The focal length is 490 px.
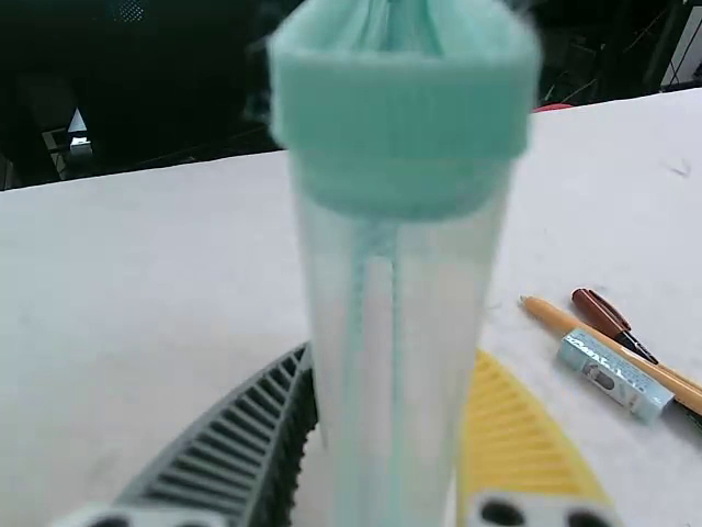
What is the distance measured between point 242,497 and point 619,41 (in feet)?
7.807

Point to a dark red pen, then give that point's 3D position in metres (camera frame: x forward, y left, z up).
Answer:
(607,317), at (0.319, -0.165, -0.034)

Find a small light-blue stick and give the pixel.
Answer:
[611,376]

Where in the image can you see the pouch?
(399,220)

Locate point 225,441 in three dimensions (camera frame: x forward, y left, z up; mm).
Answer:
(94, 24, -33)

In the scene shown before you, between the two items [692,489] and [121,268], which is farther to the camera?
[121,268]

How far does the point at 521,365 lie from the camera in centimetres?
30.0

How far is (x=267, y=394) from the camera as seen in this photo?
108 mm

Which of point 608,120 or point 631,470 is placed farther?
point 608,120

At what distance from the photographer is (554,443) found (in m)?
0.095

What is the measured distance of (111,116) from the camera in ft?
2.284

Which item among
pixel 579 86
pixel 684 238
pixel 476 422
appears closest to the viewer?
pixel 476 422

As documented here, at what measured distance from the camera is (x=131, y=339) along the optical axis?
0.317 meters

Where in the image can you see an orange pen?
(556,316)

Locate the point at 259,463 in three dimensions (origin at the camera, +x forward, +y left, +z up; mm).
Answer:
(91, 17, -36)

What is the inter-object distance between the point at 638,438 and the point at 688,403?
0.036 meters

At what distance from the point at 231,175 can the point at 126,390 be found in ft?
0.803

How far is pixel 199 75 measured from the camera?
2.176ft

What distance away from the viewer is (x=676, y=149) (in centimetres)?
51.9

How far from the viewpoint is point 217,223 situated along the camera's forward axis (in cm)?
41.4

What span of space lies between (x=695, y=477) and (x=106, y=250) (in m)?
0.405
